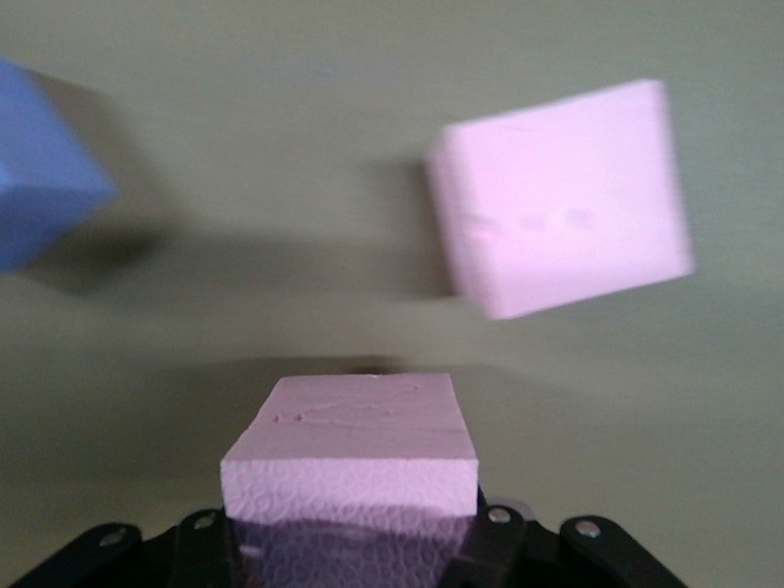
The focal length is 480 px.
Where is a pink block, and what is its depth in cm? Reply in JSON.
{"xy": [559, 208], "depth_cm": 13.9}
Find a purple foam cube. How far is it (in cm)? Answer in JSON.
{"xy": [53, 184], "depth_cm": 16.4}
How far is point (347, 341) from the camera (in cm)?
20.3
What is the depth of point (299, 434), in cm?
12.1
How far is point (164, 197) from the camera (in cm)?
19.3
